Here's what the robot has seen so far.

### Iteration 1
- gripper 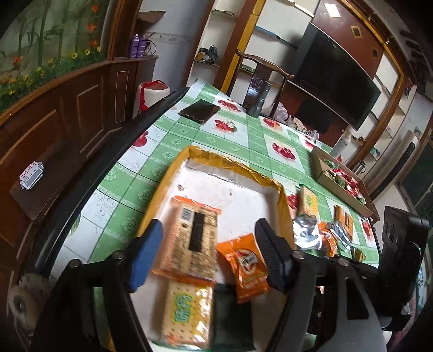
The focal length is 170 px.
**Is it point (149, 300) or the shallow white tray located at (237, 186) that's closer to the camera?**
point (149, 300)

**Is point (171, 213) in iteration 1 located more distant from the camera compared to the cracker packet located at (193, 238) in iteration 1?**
yes

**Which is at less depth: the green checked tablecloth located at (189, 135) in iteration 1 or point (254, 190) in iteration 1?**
point (254, 190) in iteration 1


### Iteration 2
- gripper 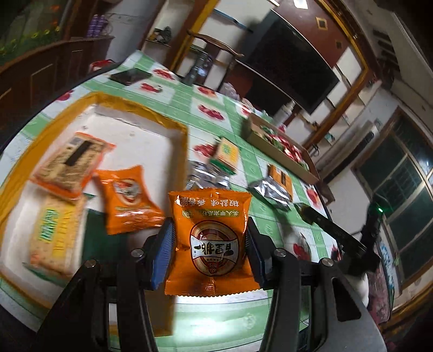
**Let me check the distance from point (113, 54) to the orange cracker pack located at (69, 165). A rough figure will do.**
1773 mm

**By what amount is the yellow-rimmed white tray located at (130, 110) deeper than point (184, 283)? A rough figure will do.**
161 mm

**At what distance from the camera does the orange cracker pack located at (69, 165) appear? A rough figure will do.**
129 mm

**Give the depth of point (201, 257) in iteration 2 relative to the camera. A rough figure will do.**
100 mm

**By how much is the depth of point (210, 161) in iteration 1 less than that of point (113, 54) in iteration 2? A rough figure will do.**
854 mm

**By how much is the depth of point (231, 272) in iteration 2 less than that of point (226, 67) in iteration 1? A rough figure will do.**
1170 mm

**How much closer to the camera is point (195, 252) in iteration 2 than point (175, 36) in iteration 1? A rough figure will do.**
1054 mm

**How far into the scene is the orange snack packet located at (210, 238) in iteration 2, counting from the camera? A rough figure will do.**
106 mm

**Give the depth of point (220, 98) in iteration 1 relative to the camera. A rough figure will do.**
599 mm

